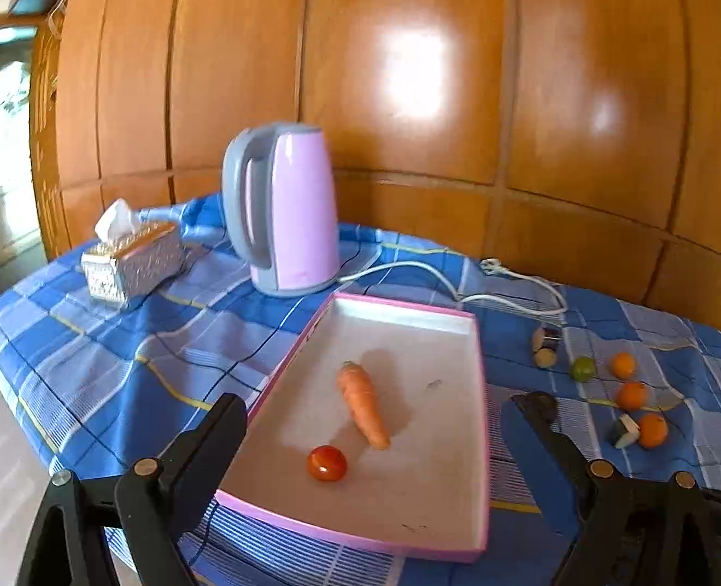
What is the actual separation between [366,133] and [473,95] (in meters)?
0.206

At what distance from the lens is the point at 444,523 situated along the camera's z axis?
19.2 centimetres

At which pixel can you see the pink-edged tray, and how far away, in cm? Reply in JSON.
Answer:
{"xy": [477, 358], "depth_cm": 33.3}

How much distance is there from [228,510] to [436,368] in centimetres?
25.1

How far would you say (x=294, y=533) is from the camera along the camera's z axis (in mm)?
185

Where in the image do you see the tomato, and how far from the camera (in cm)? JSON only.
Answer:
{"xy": [327, 463], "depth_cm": 21.7}

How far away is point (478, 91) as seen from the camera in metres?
0.474

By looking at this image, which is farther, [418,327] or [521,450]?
[418,327]

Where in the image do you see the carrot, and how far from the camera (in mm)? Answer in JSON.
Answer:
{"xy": [363, 405], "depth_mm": 270}

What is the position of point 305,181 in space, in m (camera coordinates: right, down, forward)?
(-0.073, -0.147, 0.421)

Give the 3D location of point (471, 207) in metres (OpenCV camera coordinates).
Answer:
(0.201, -0.157, 0.575)

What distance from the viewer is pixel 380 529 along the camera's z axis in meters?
0.189

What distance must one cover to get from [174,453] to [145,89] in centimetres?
94.9

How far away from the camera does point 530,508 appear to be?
198mm

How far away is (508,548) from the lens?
169 millimetres

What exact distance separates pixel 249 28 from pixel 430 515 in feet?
2.718

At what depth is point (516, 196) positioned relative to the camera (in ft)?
1.776

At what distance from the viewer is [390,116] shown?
54.0 cm

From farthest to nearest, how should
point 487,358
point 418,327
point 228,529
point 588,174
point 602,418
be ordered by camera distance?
point 588,174, point 418,327, point 487,358, point 602,418, point 228,529

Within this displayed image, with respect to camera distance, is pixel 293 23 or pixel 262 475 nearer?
pixel 262 475
